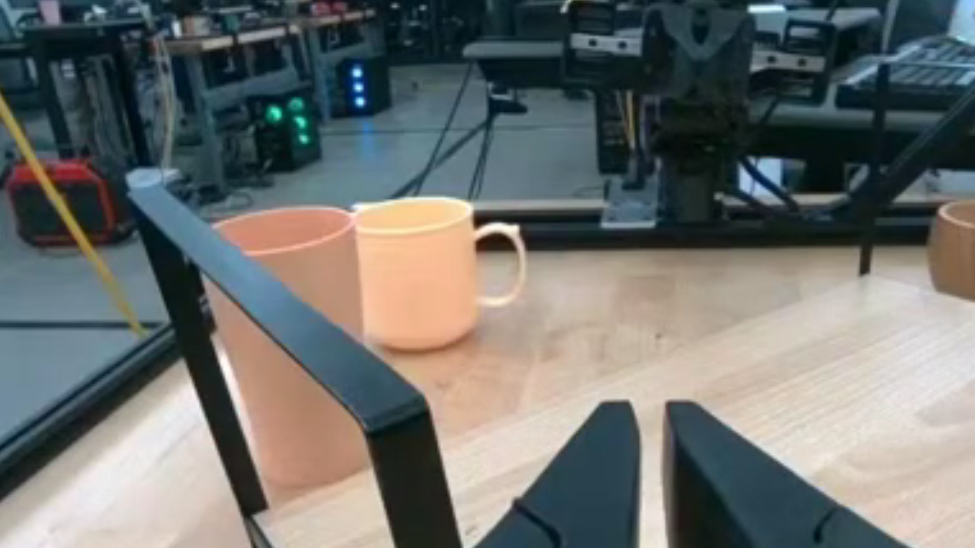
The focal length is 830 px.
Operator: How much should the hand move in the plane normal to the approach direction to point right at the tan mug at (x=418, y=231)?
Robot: Left by 0.112 meters, then down by 0.085 meters
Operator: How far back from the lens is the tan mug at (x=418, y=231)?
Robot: 0.532 meters
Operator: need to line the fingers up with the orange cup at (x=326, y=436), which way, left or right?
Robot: Left
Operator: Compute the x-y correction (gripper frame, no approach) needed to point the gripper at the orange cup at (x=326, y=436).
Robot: Left by 0.137 meters, then down by 0.153 meters
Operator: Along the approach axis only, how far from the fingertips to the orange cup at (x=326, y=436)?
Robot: 0.274 meters
